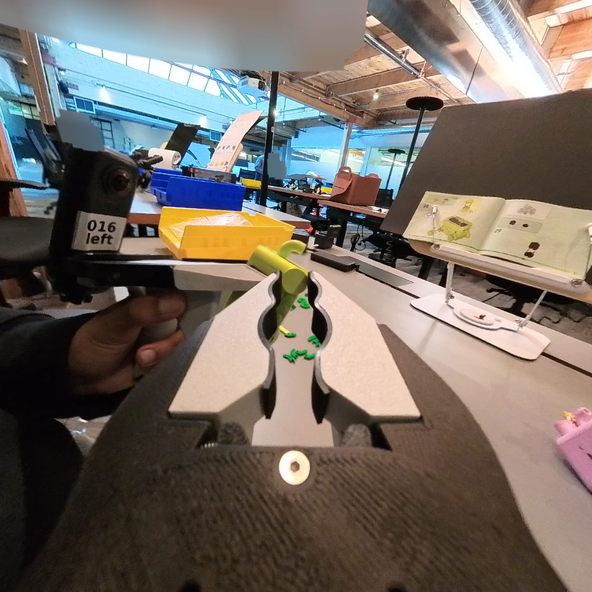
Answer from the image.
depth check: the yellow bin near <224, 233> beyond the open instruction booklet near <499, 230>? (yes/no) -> yes
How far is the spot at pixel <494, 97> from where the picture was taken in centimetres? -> about 398.7 cm
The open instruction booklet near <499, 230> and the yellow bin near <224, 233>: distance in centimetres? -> about 52.5 cm
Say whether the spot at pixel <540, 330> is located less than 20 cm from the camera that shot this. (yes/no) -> no
